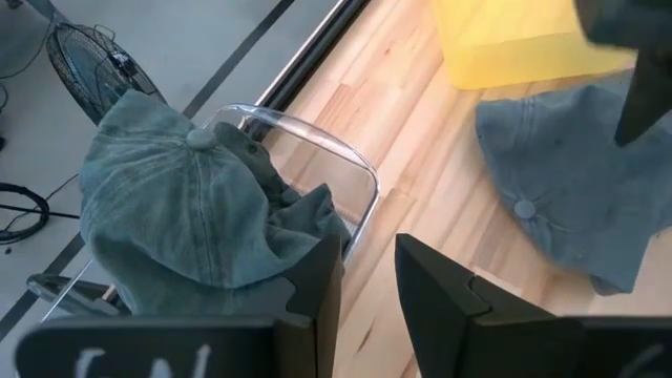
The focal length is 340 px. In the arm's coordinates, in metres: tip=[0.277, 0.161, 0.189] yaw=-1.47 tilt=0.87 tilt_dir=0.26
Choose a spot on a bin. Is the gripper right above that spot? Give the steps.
Bin: pixel (352, 172)
Spot straight below the gripper: (395, 329)
Offset right in the picture: about -0.031 m
Offset up in the picture: about 0.150 m
Picture right, in the arm's axes = (cos(yaw), sin(yaw)) = (cos(-1.47), sin(-1.47)) = (0.101, -0.995)
Picture up, in the arm's axes = (-sin(yaw), cos(yaw)) = (0.995, 0.101)
Move = offset right * picture right + offset up * picture up = -0.031 * (0.101, -0.995) + 0.150 * (0.995, 0.101) = (0.146, 0.046) m
New position = tip + move = (0.277, 0.161) + (0.146, 0.046) = (0.423, 0.207) m
Length of the move = sqrt(0.146^2 + 0.046^2) = 0.153 m
Lined up (within 0.02 m)? 0.153 >= 0.02, so no
